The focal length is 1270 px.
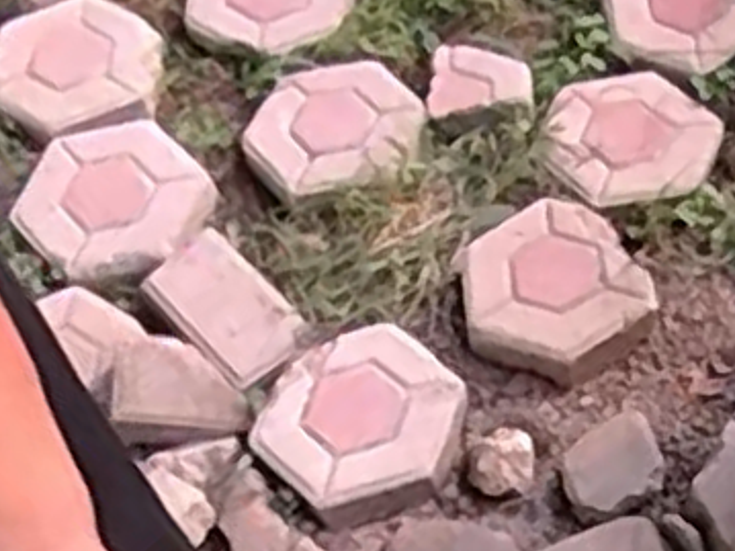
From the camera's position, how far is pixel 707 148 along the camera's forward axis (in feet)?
4.731

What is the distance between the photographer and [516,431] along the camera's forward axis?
49.44 inches

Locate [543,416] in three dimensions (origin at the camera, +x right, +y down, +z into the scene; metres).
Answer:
(0.181, 0.145, 1.292)

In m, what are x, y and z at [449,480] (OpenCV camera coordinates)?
(0.084, 0.207, 1.279)

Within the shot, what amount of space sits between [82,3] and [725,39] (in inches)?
31.92

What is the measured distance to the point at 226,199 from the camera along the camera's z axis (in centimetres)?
156.8

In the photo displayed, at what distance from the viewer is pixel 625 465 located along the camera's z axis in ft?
3.919

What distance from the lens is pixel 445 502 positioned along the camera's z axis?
1262 millimetres

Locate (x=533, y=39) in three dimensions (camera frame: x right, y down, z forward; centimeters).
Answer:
(20.9, -28.9, 159.5)

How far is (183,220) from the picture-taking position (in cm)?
153.0

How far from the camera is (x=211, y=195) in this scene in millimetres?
1563

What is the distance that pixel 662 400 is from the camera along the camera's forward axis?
1.285 meters

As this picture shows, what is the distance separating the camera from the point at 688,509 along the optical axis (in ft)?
3.867
